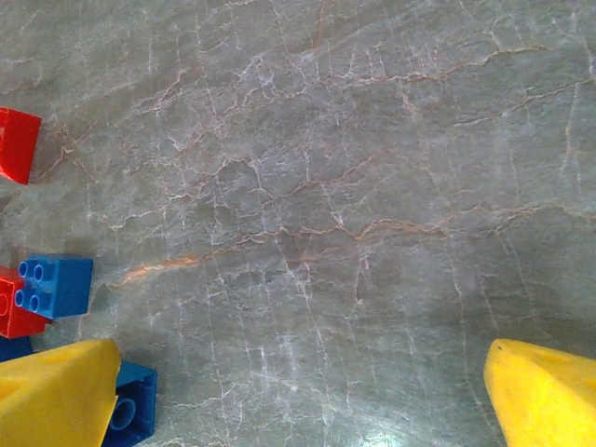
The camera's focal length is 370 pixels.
If the wrist turned the camera away from the blue lego @ (54, 292), would it be turning right or left? -> Right
Which of the red lego @ (20, 128) or the blue brick @ (17, 346) has the larger y coordinate if y increases upward in the image? -> The red lego
Could the gripper sweep through the whole right half of the photo and hit the red lego @ (20, 128)? -> No
